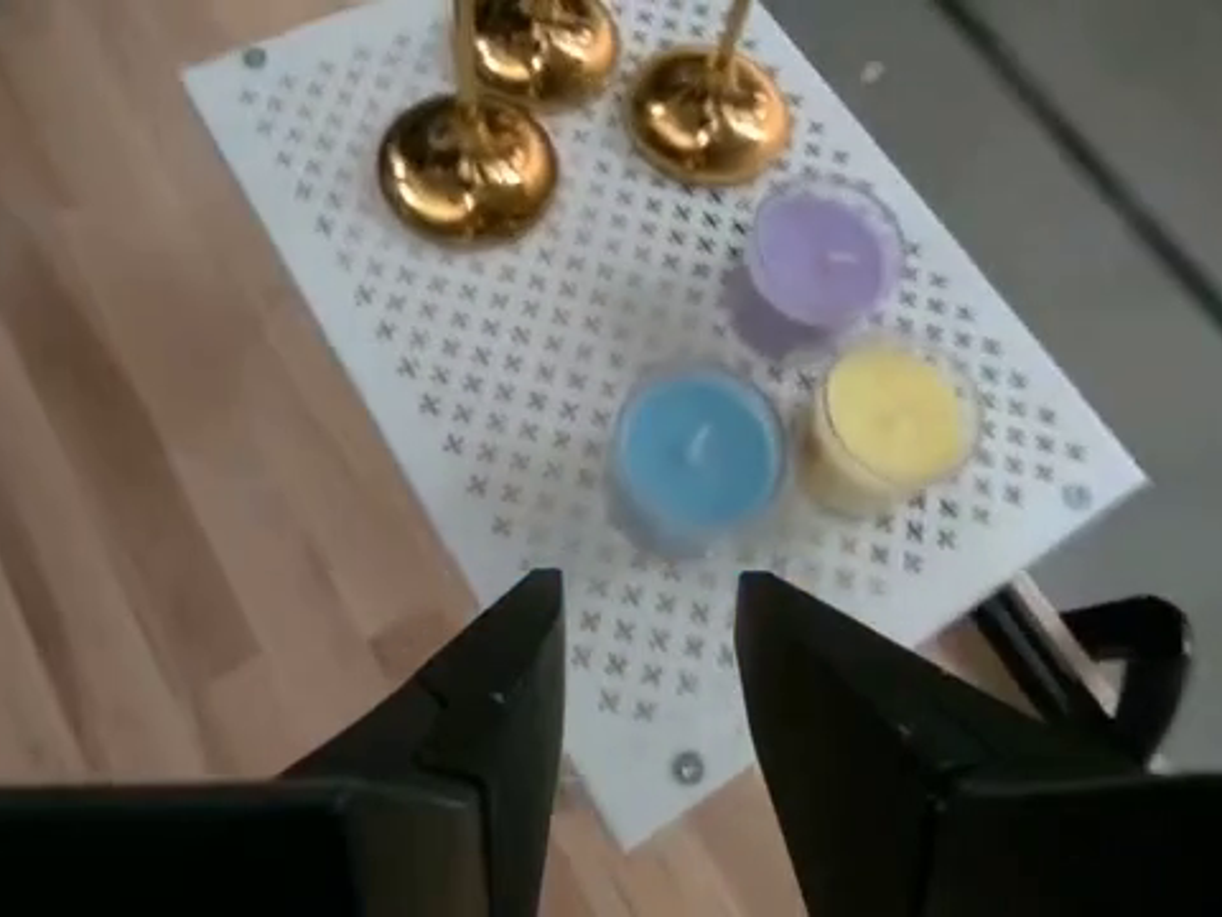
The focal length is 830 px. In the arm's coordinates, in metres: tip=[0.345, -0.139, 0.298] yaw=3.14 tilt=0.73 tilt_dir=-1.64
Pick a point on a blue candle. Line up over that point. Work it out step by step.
Blue candle: pixel (698, 449)
Where the gripper would land: (588, 703)
Gap right in the picture ~ 0.030 m
Gap up in the picture ~ 0.070 m
Picture right, in the arm's axes = (cos(yaw), sin(yaw)) = (cos(3.14), sin(3.14)) = (-1.000, 0.002)
Picture up, in the arm's axes = (-sin(yaw), cos(yaw)) = (-0.002, -1.000)
Move = gap right * picture right + gap up * picture up = 0.030 * (-1.000, 0.002) + 0.070 * (-0.002, -1.000) = (-0.030, -0.070) m
Target = tip + move = (0.345, -0.139) + (-0.030, -0.070) = (0.315, -0.209) m
Distance to move = sqrt((-0.030)**2 + (-0.070)**2) = 0.076 m
Already lined up (within 0.02 m)? 0.076 >= 0.02, so no
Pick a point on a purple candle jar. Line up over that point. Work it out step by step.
Purple candle jar: pixel (815, 278)
Where the gripper would land: (588, 703)
Gap right in the picture ~ 0.073 m
Gap up in the picture ~ 0.132 m
Picture right, in the arm's axes = (cos(yaw), sin(yaw)) = (cos(3.14), sin(3.14)) = (-1.000, 0.002)
Picture up, in the arm's axes = (-sin(yaw), cos(yaw)) = (-0.002, -1.000)
Move = gap right * picture right + gap up * picture up = 0.073 * (-1.000, 0.002) + 0.132 * (-0.002, -1.000) = (-0.073, -0.132) m
Target = tip + move = (0.345, -0.139) + (-0.073, -0.132) = (0.272, -0.271) m
Distance to move = sqrt((-0.073)**2 + (-0.132)**2) = 0.151 m
Already lined up (within 0.02 m)? 0.151 >= 0.02, so no
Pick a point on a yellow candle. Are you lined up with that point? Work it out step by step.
Yellow candle: pixel (889, 421)
Where the gripper would land: (588, 703)
Gap right in the picture ~ 0.090 m
Gap up in the picture ~ 0.080 m
Picture right, in the arm's axes = (cos(yaw), sin(yaw)) = (cos(3.14), sin(3.14)) = (-1.000, 0.002)
Picture up, in the arm's axes = (-sin(yaw), cos(yaw)) = (-0.002, -1.000)
Move = gap right * picture right + gap up * picture up = 0.090 * (-1.000, 0.002) + 0.080 * (-0.002, -1.000) = (-0.090, -0.080) m
Target = tip + move = (0.345, -0.139) + (-0.090, -0.080) = (0.255, -0.219) m
Distance to move = sqrt((-0.090)**2 + (-0.080)**2) = 0.120 m
Lined up (within 0.02 m)? 0.120 >= 0.02, so no
